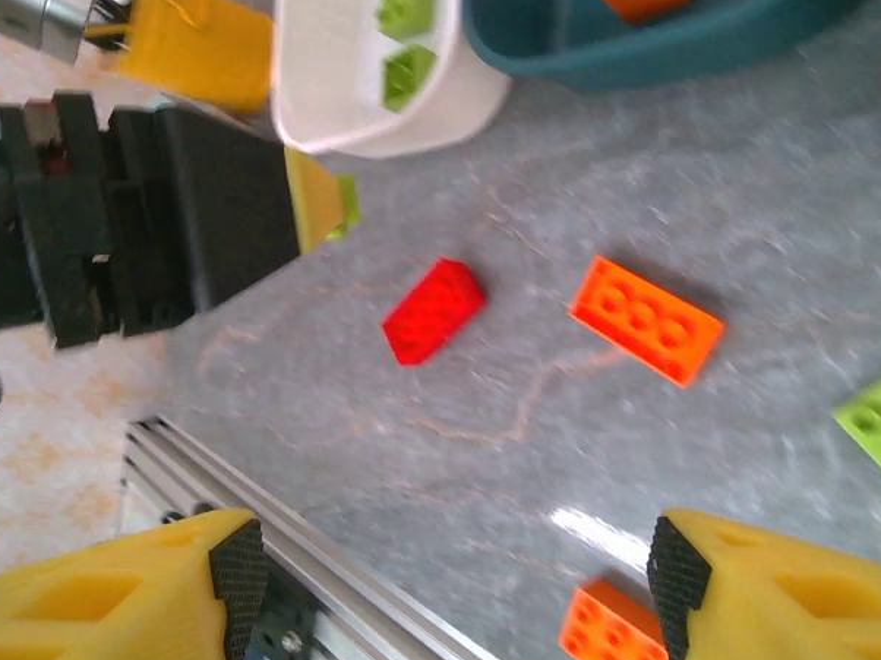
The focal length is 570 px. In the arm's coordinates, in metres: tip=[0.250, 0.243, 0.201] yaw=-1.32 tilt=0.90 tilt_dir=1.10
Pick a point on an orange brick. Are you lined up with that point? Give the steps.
Orange brick: pixel (660, 328)
Going straight down, the gripper lands at: (776, 438)
Offset right in the picture ≈ -0.040 m
Offset up in the picture ≈ 0.045 m
Picture right, in the arm's axes = (cos(yaw), sin(yaw)) = (cos(-1.32), sin(-1.32)) = (0.248, -0.969)
Picture up, in the arm's axes = (-sin(yaw), cos(yaw)) = (0.969, 0.248)
Move = offset right × picture right + offset up × picture up = -0.040 × (0.248, -0.969) + 0.045 × (0.969, 0.248) = (0.034, 0.050) m
Goal = tip + move = (0.250, 0.243) + (0.034, 0.050) = (0.284, 0.293) m
Distance to move = √(0.034² + 0.050²) = 0.060 m
Lined up (within 0.02 m)? 0.060 ≥ 0.02, so no
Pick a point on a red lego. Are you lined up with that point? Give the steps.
Red lego: pixel (436, 309)
Going straight down, the gripper lands at: (776, 438)
Offset right in the picture ≈ -0.165 m
Offset up in the picture ≈ 0.063 m
Picture right, in the arm's axes = (cos(yaw), sin(yaw)) = (cos(-1.32), sin(-1.32)) = (0.248, -0.969)
Picture up, in the arm's axes = (-sin(yaw), cos(yaw)) = (0.969, 0.248)
Move = offset right × picture right + offset up × picture up = -0.165 × (0.248, -0.969) + 0.063 × (0.969, 0.248) = (0.020, 0.176) m
Goal = tip + move = (0.250, 0.243) + (0.020, 0.176) = (0.270, 0.419) m
Distance to move = √(0.020² + 0.176²) = 0.177 m
Lined up (within 0.02 m)? 0.177 ≥ 0.02, so no
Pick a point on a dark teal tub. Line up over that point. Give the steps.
Dark teal tub: pixel (546, 25)
Going straight down, the gripper lands at: (776, 438)
Offset right in the picture ≈ -0.089 m
Offset up in the picture ≈ 0.204 m
Picture right, in the arm's axes = (cos(yaw), sin(yaw)) = (cos(-1.32), sin(-1.32)) = (0.248, -0.969)
Picture up, in the arm's axes = (-sin(yaw), cos(yaw)) = (0.969, 0.248)
Move = offset right × picture right + offset up × picture up = -0.089 × (0.248, -0.969) + 0.204 × (0.969, 0.248) = (0.176, 0.137) m
Goal = tip + move = (0.250, 0.243) + (0.176, 0.137) = (0.426, 0.380) m
Distance to move = √(0.176² + 0.137²) = 0.223 m
Already lined up (within 0.02 m)? 0.223 ≥ 0.02, so no
